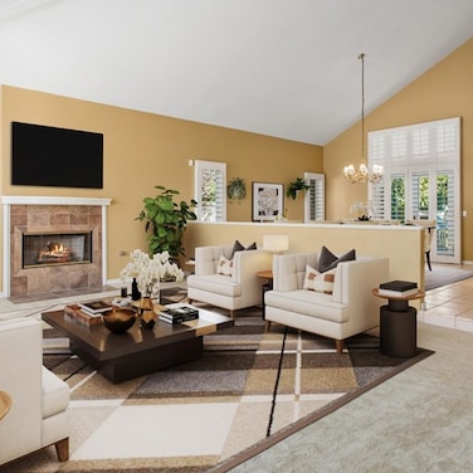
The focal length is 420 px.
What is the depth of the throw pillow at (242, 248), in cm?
562.9
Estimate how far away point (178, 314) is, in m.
3.523
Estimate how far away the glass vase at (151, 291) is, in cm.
364.3
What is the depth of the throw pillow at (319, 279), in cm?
416.2
